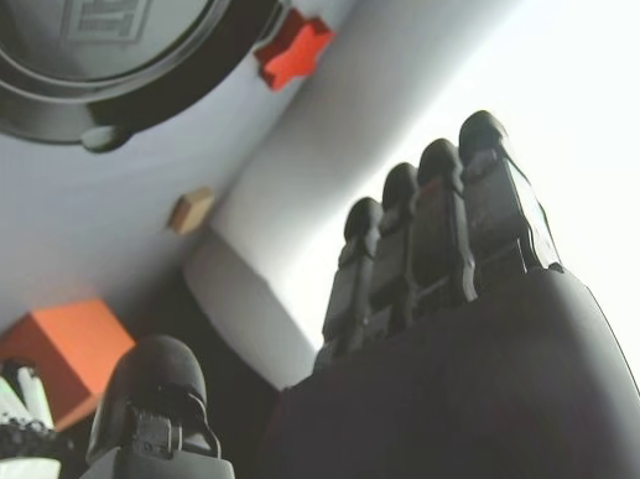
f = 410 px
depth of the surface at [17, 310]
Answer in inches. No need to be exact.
Roughly 15 inches
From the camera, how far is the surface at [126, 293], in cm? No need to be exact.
Roughly 54 centimetres
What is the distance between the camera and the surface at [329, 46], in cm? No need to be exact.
Roughly 36 centimetres
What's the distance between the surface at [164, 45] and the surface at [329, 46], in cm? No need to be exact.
Roughly 17 centimetres
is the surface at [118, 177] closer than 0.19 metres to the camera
No
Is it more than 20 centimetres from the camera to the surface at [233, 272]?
Yes
